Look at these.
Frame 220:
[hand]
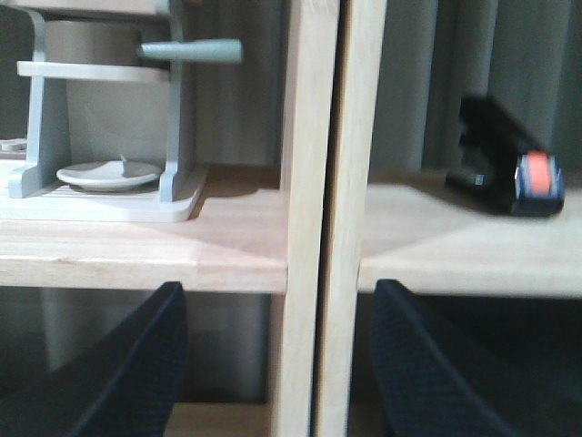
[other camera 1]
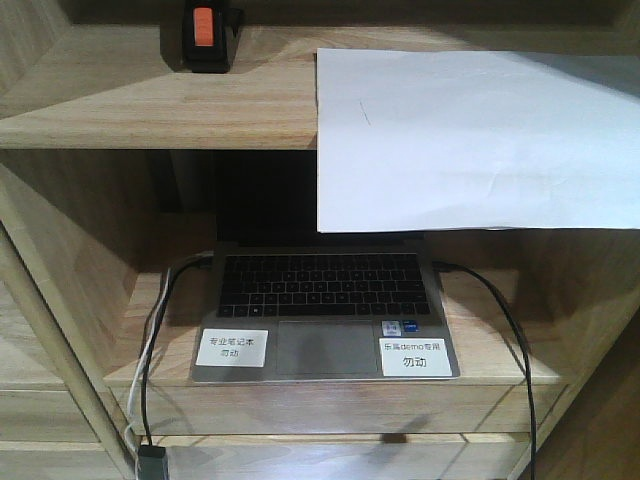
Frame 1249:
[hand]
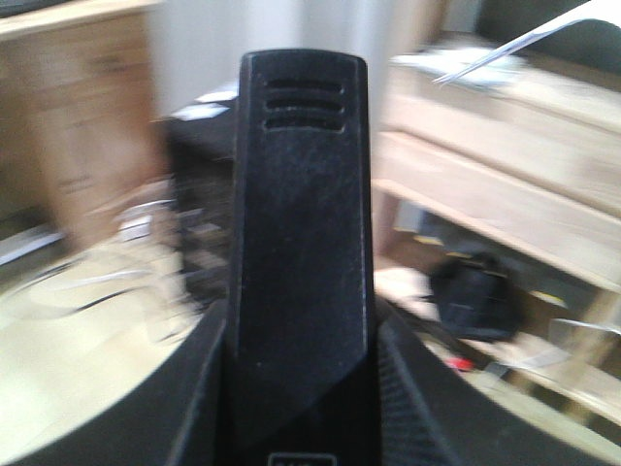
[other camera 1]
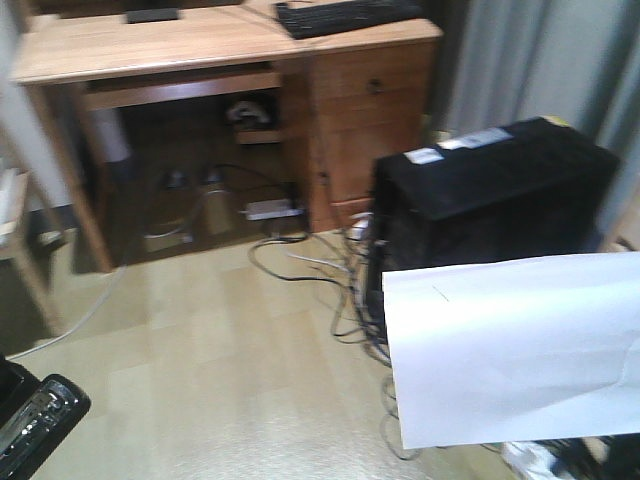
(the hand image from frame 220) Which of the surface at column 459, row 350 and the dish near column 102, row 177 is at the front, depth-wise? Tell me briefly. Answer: That's the surface at column 459, row 350.
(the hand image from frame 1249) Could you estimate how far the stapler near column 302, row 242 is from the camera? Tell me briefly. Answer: Close to 10.8 centimetres.
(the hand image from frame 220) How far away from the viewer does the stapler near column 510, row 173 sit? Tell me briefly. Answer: Its depth is about 37.5 centimetres.
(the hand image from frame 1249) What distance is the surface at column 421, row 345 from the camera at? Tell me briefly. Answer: Somewhere near 9.3 centimetres.
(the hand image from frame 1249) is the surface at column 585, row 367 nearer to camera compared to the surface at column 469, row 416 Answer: no
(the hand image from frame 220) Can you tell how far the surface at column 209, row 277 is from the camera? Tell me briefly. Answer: Maybe 27.0 centimetres.
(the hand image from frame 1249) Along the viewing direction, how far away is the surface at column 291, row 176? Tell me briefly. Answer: 11.2 centimetres.
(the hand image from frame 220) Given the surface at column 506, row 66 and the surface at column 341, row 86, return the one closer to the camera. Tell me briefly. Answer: The surface at column 341, row 86, I think.
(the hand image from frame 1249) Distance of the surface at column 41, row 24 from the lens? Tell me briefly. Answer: About 119.7 centimetres from the camera.
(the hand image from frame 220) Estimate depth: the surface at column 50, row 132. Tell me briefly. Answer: Depth: 41.0 centimetres.
